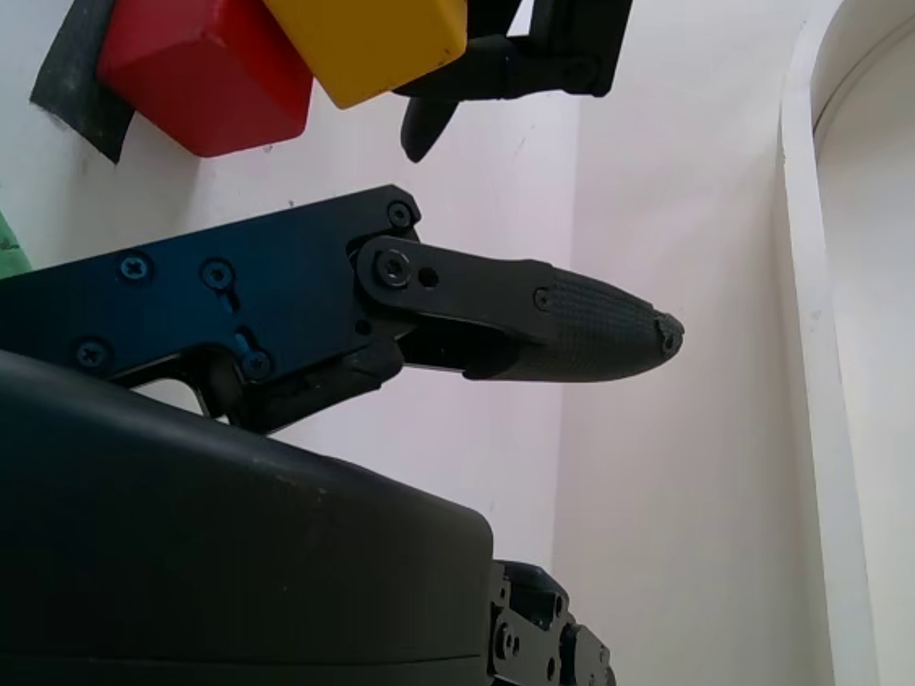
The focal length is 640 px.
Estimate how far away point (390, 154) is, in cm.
37.2
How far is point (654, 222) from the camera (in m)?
0.747
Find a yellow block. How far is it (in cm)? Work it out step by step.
Location: (370, 30)
Endpoints: (289, 38), (466, 38)
Size in pixels = 466 - 289 = 177 px
Actual size ≈ 4.9 cm
Depth = focal length × actual size / size in pixels = 640 × 4.9 / 177 = 17.7 cm
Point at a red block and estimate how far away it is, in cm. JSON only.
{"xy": [197, 54], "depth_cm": 17.6}
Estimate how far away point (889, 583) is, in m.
0.536
